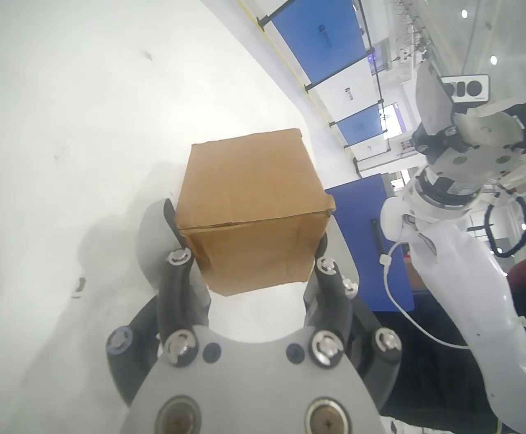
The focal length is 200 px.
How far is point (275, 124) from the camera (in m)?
0.388
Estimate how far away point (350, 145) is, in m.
5.042
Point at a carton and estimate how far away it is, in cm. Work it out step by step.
Location: (251, 206)
Edge pixels: (178, 226), (332, 197)
Span in the image = sqrt((332 - 178)^2 + (226 - 197)^2) = 157 px
Real span: about 7.5 cm
Depth = focal length * real span / span in the image = 200 * 7.5 / 157 = 9.6 cm
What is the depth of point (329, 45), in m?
2.747
